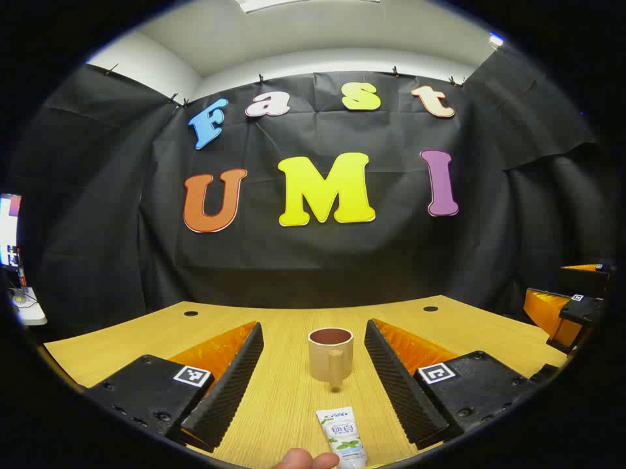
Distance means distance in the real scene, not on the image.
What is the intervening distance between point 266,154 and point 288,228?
356 millimetres

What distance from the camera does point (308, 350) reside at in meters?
0.383

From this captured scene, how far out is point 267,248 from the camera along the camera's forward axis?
732 mm

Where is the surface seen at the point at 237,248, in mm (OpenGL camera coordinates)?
(-280, -57, -731)

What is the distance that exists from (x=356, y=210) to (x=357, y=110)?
545 millimetres

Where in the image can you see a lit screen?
(8, 229)

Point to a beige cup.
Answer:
(330, 355)

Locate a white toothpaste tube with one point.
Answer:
(342, 436)

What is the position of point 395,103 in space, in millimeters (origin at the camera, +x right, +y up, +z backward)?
(400, 738, -773)

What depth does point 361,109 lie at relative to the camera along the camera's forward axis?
2.533 ft

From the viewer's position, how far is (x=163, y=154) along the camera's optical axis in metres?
0.737

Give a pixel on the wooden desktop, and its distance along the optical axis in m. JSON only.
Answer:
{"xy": [475, 322], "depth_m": 0.383}

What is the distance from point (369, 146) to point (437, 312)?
0.733m

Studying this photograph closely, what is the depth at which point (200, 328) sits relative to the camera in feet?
1.488

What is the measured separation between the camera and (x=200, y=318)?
0.525m

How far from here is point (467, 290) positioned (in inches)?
24.64

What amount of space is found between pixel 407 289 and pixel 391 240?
8.85 inches

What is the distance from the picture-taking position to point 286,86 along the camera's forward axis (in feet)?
2.592
